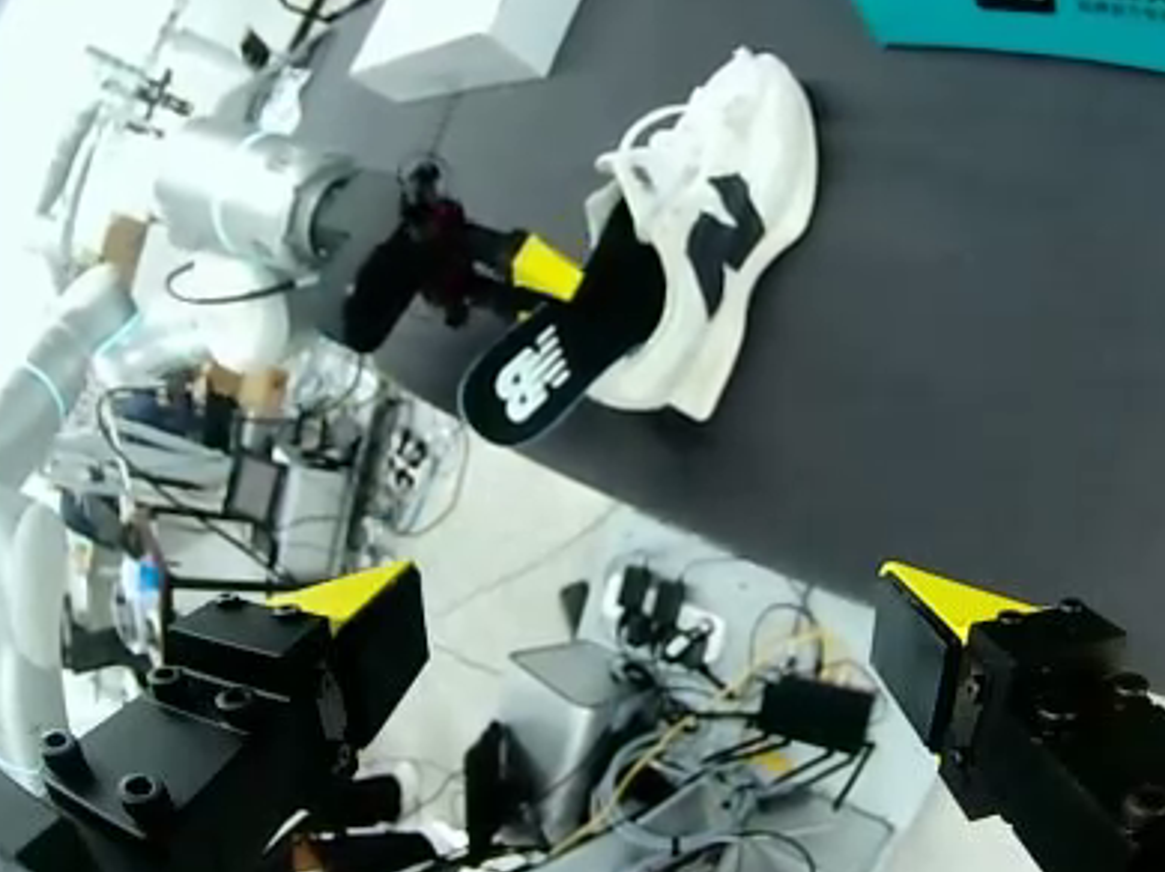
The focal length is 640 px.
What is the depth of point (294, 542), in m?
1.79
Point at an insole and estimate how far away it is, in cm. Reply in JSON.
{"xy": [533, 377], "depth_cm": 35.9}
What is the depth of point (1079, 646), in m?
0.06
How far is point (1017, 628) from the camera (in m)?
0.07
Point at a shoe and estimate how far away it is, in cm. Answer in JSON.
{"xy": [718, 171], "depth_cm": 42.2}
